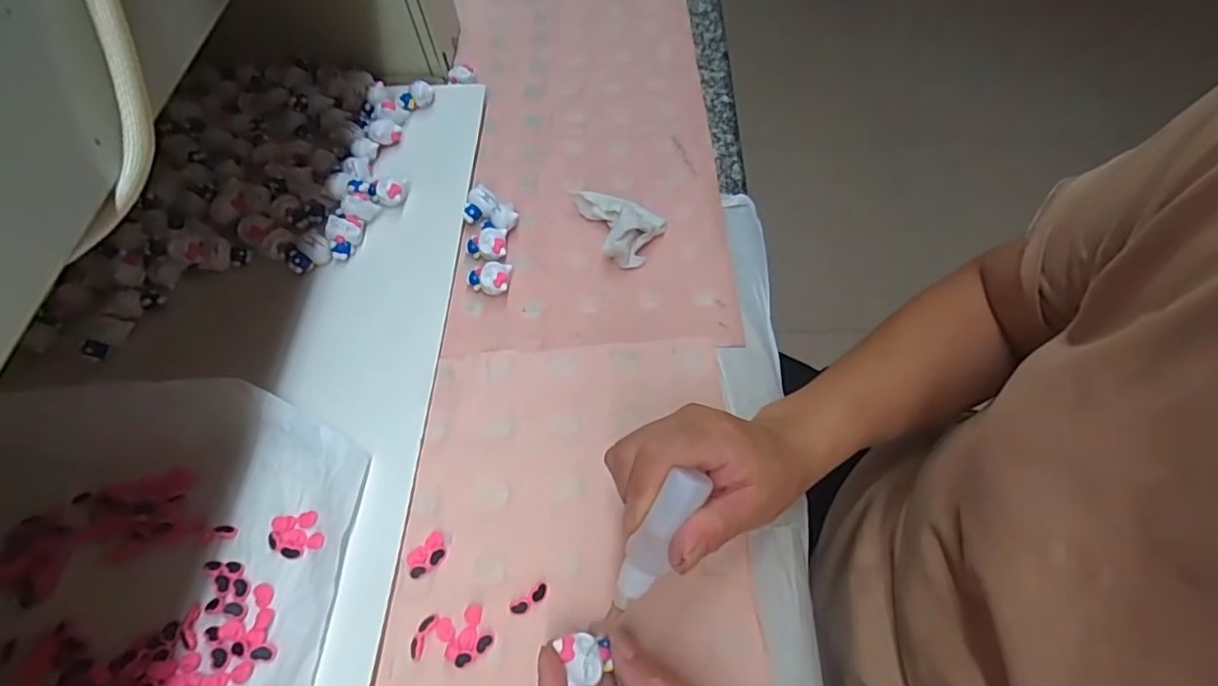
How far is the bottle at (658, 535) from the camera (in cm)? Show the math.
Edges: (693, 469), (619, 609)
Actual size ≈ 7.4 cm
Apparent size = √((693 − 619)² + (609 − 469)²) = 158 px
Focal length ≈ 560 px
Distance = focal length × actual size ÷ apparent size = 560 × 7.4 ÷ 158 = 26.2 cm
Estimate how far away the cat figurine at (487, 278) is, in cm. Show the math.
Edges: (467, 278), (510, 278)
Actual size ≈ 3.3 cm
Apparent size = 510 − 467 = 43 px
Distance = focal length × actual size ÷ apparent size = 560 × 3.3 ÷ 43 = 43.0 cm
